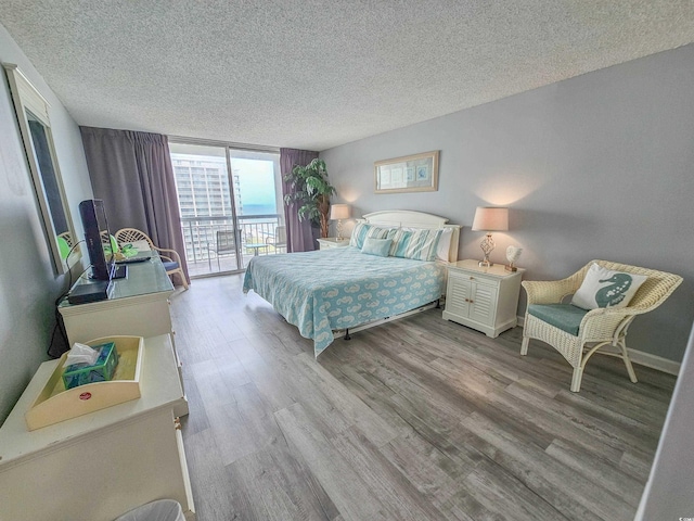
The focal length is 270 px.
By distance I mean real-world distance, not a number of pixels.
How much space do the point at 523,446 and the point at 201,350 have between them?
2569mm

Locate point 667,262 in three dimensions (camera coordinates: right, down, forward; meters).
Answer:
(2.43, 0.01, 2.07)

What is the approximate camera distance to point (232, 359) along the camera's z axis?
238 centimetres

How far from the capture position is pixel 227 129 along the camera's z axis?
3.85 meters

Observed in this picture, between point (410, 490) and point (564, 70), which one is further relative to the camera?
point (564, 70)

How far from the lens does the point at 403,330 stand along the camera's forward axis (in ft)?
9.48

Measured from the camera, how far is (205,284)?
4594 millimetres

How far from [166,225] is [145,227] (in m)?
0.27

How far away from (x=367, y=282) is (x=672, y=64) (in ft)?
9.00

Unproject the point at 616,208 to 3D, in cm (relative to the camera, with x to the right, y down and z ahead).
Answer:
(223, -43, 226)

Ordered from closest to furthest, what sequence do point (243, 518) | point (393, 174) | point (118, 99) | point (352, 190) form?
1. point (243, 518)
2. point (118, 99)
3. point (393, 174)
4. point (352, 190)

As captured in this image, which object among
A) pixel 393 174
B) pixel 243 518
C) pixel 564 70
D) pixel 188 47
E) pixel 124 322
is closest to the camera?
pixel 243 518

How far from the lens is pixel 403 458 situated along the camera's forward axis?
145 centimetres

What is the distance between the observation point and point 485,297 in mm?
2727

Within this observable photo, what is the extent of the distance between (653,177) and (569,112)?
0.84m

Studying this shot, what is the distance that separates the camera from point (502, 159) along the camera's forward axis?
2906 mm

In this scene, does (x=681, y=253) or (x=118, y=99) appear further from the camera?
(x=118, y=99)

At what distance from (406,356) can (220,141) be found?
4499 millimetres

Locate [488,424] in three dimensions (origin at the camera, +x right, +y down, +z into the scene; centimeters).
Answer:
(86, 100, 166)

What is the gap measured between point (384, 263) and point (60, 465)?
284 centimetres

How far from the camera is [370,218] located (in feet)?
14.9

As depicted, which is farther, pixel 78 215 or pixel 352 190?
pixel 352 190

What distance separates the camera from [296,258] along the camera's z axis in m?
3.53
